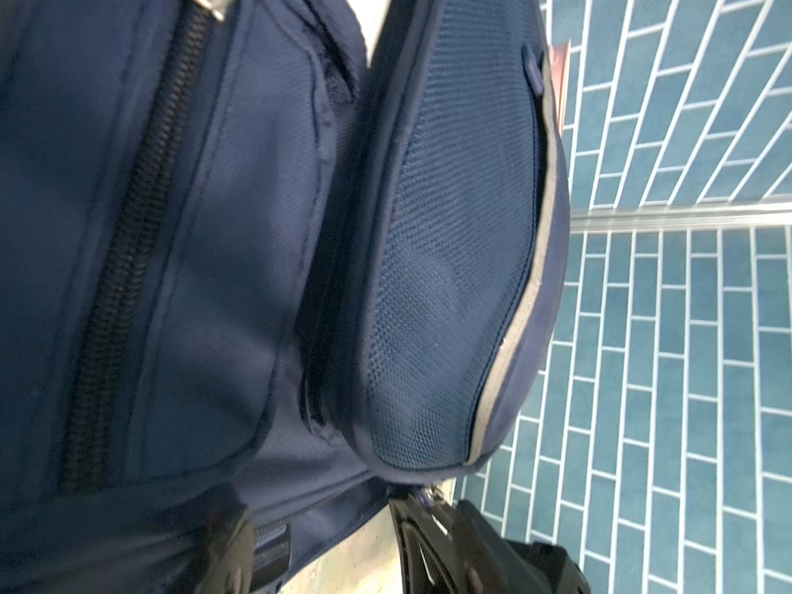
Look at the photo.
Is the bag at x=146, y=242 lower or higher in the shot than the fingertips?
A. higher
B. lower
A
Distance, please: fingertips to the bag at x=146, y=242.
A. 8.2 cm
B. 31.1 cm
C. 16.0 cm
A
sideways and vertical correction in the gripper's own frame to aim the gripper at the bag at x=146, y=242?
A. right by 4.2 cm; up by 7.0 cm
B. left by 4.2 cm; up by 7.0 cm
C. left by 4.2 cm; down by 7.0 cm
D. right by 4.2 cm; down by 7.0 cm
B
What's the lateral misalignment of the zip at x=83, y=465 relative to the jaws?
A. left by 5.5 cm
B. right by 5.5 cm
A
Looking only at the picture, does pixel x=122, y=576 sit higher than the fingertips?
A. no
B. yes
A
